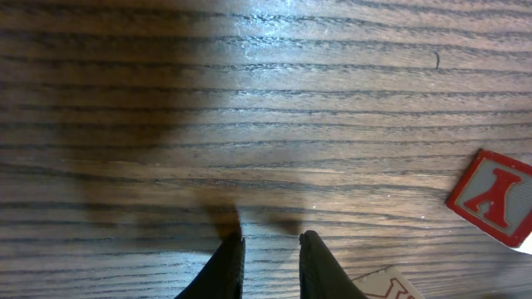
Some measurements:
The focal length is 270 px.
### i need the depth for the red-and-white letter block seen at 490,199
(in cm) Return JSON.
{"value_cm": 10.5}

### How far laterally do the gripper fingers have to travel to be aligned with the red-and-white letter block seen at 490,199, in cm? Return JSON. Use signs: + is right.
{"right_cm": 8.8}

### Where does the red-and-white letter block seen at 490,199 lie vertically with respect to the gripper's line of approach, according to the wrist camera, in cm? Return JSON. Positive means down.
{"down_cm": -0.9}

